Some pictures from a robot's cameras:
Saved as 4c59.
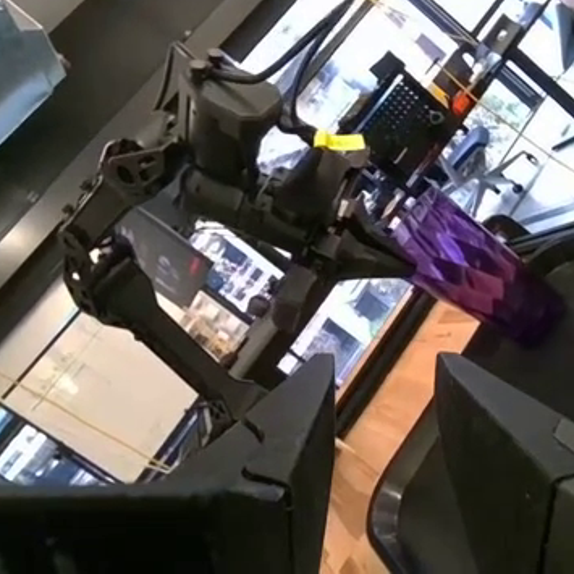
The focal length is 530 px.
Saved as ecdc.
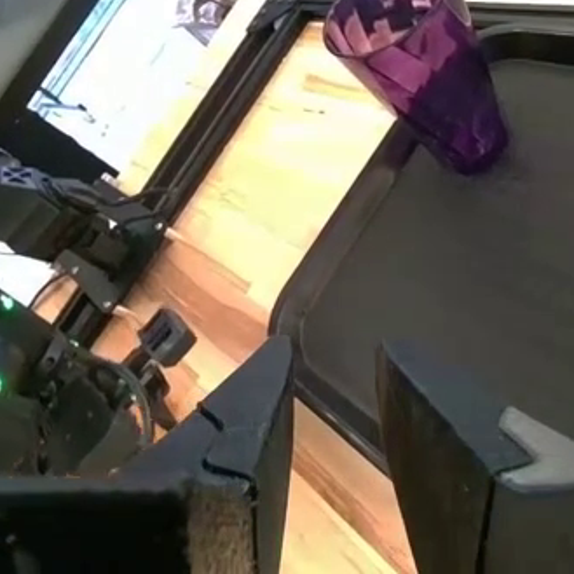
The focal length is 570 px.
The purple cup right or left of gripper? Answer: Right
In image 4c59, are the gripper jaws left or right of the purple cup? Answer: Left
